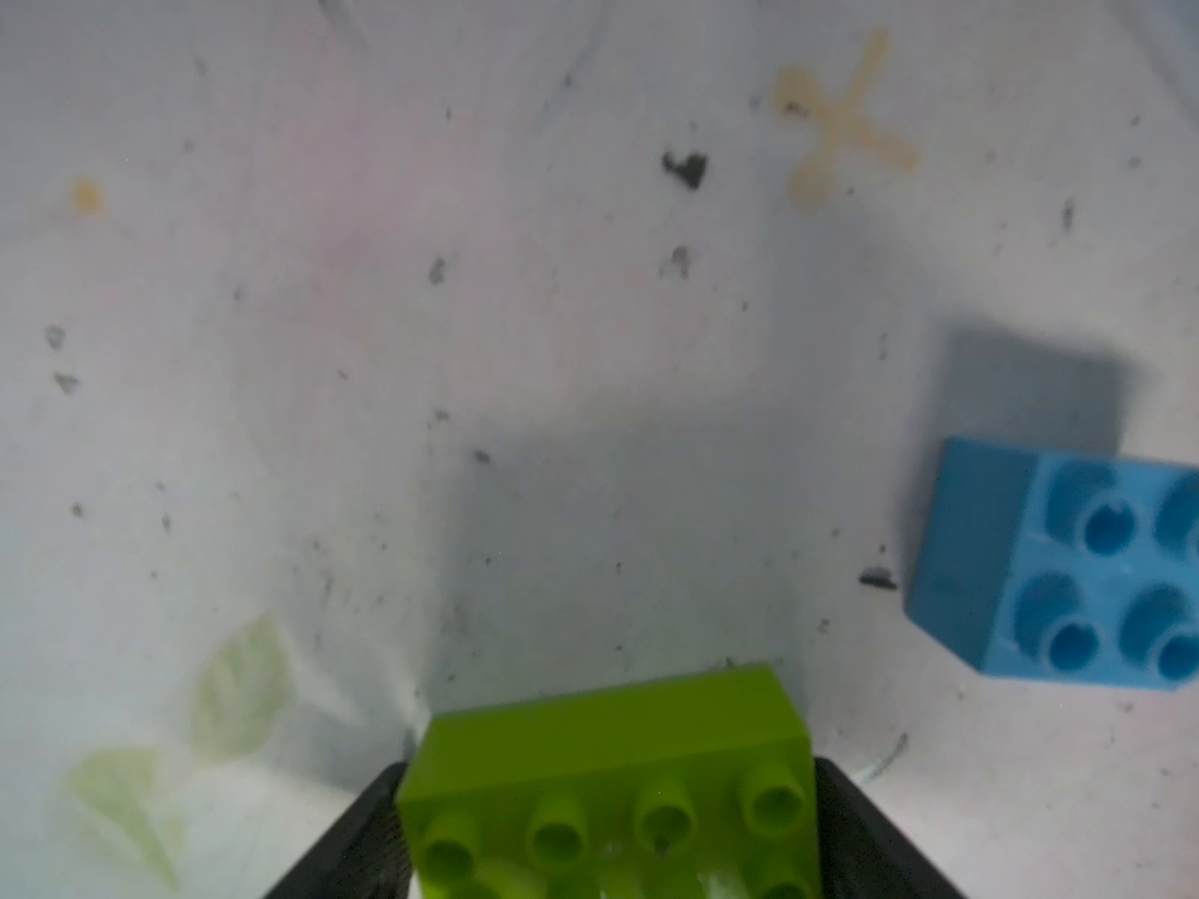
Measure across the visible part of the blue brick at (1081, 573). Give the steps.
True size: about 3.1 cm
Opposite edges: (1068, 682), (1095, 457)
Size in the image = sqrt((1095 - 1068)^2 + (682 - 457)^2) = 227 px
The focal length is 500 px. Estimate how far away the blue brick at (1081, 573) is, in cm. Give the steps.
Depth = focal length * true size / size in the image = 500 * 3.1 / 227 = 6.8 cm
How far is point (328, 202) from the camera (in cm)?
7.6
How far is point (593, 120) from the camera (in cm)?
7.4
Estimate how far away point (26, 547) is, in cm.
8.5
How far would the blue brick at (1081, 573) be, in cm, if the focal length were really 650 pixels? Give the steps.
Depth = focal length * true size / size in the image = 650 * 3.1 / 227 = 8.9 cm
